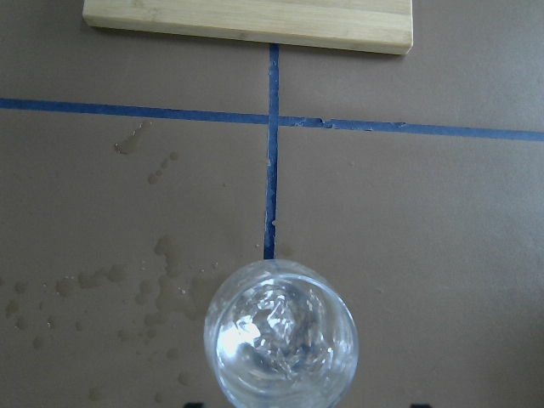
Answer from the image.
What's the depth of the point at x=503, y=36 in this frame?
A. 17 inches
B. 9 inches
A
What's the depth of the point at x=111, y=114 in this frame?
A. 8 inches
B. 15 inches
B
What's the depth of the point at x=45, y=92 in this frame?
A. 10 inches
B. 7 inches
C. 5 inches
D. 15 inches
D
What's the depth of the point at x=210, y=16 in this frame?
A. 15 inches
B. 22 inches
A
